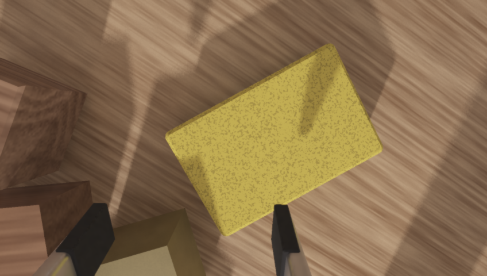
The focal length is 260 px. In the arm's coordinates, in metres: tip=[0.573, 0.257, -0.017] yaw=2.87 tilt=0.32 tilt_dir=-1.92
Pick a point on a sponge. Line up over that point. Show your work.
Sponge: at (275, 140)
Going straight down, the gripper lands at: (204, 187)
Offset right in the image: about 0.040 m
Offset up in the image: about 0.034 m
Image right, in the arm's axes = (cos(yaw), sin(yaw)) = (cos(2.87), sin(2.87)) = (-0.963, 0.268)
Image up, in the arm's axes = (-sin(yaw), cos(yaw)) = (-0.268, -0.963)
Move = offset right * image right + offset up * image up = 0.040 * (-0.963, 0.268) + 0.034 * (-0.268, -0.963) = (-0.048, -0.022) m
Goal = tip + move = (0.573, 0.257) + (-0.048, -0.022) = (0.525, 0.235) m
Length of the move = sqrt((-0.048)^2 + (-0.022)^2) = 0.053 m
Lined up already (within 0.02 m)? 0.053 >= 0.02, so no
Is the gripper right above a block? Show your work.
Block: at (38, 222)
Going straight down, the gripper lands at: (204, 187)
Offset right in the image: about -0.073 m
Offset up in the image: about -0.004 m
Image right, in the arm's axes = (cos(yaw), sin(yaw)) = (cos(2.87), sin(2.87)) = (-0.963, 0.268)
Image up, in the arm's axes = (-sin(yaw), cos(yaw)) = (-0.268, -0.963)
Move = offset right * image right + offset up * image up = -0.073 * (-0.963, 0.268) + (-0.004) * (-0.268, -0.963) = (0.071, -0.016) m
Goal = tip + move = (0.573, 0.257) + (0.071, -0.016) = (0.644, 0.241) m
Length of the move = sqrt(0.071^2 + (-0.016)^2) = 0.073 m
Lined up (within 0.02 m)? 0.073 >= 0.02, so no
